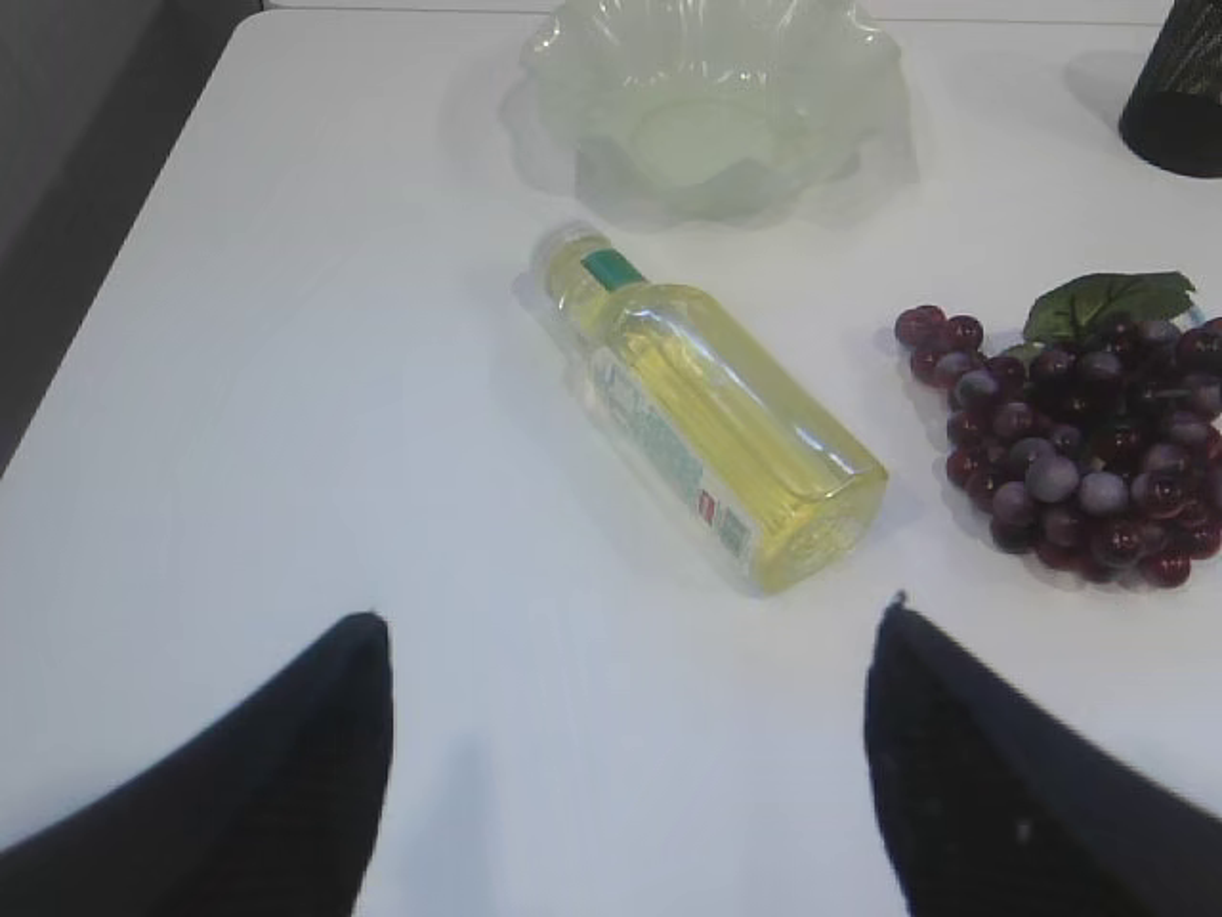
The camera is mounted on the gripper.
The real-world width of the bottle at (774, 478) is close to 7.2 centimeters.
